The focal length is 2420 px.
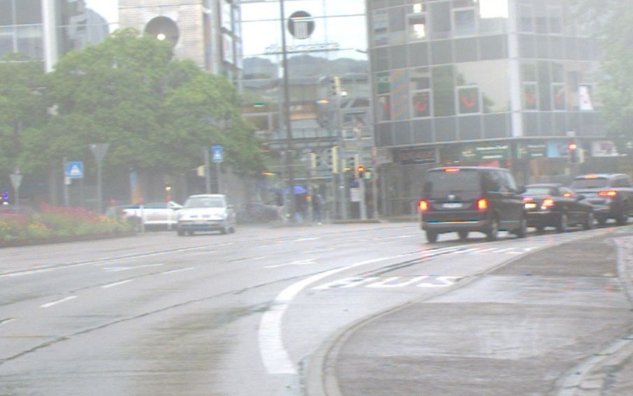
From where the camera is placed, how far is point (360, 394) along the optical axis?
52.2ft

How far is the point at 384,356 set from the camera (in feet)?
63.6

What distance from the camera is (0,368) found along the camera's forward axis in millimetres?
21309

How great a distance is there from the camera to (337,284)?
36.7 metres

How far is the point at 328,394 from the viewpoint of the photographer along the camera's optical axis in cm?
1595

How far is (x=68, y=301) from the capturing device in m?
33.7

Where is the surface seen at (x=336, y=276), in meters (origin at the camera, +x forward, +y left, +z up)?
(39.47, -0.32, -1.28)

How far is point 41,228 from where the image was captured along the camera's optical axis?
2951 inches

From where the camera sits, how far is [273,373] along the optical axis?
19.9 m

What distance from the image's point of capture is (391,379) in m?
17.0
